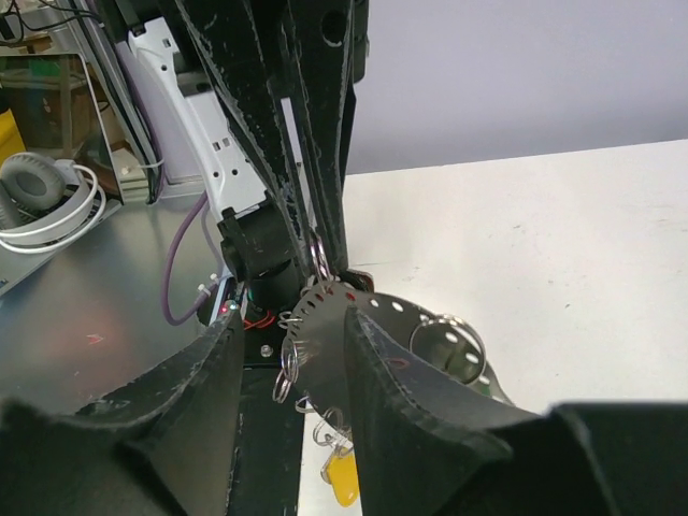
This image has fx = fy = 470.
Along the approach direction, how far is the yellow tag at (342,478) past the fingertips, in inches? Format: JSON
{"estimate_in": 1.0}

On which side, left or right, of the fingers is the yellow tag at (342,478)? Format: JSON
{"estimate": "right"}

